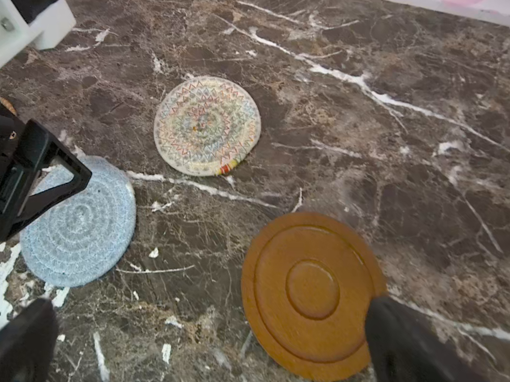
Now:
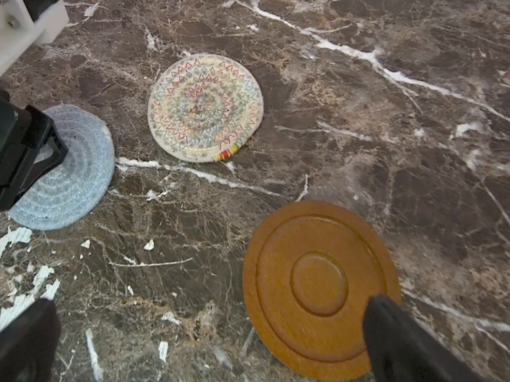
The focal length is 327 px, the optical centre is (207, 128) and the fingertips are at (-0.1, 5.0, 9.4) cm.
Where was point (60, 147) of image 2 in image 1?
[69, 162]
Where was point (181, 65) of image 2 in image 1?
[184, 87]
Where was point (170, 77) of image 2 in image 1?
[175, 97]
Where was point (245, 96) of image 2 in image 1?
[244, 115]
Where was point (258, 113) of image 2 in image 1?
[256, 131]
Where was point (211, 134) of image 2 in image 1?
[212, 149]
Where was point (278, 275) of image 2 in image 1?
[274, 281]
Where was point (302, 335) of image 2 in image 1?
[297, 338]
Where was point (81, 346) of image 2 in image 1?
[89, 348]
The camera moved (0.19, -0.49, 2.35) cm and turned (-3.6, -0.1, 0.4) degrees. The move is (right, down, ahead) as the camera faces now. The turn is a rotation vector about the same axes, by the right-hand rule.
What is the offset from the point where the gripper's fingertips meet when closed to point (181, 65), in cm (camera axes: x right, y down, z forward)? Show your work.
Same point in image 1: (184, 87)
Lens distortion: small
Corrected for the turn = (184, 87) rotated by (3.6, 0.1, -0.4) degrees = (184, 66)
Disparity in x = 184 - 181 = 3 px, too small to triangulate
Depth by eye: about 32.0 cm
Right of the camera: about -2.6 cm
Down from the camera: about -5.7 cm
From the fingertips = (right, down, depth) - fingertips = (-2.6, -5.7, 32.0) - (-0.1, 5.0, 9.4) = (-2.5, -10.7, 22.6) cm
Between the fingers? no
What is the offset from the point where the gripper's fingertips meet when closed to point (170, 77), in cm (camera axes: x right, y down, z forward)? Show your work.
Same point in image 1: (175, 97)
Lens distortion: small
Corrected for the turn = (175, 97) rotated by (3.6, 0.1, -0.4) degrees = (175, 76)
Disparity in x = 175 - 170 = 5 px, too small to triangulate
Depth by eye: about 31.5 cm
Right of the camera: about -3.6 cm
Down from the camera: about -4.6 cm
From the fingertips = (right, down, depth) - fingertips = (-3.6, -4.6, 31.5) - (-0.1, 5.0, 9.4) = (-3.5, -9.6, 22.1) cm
Between the fingers? no
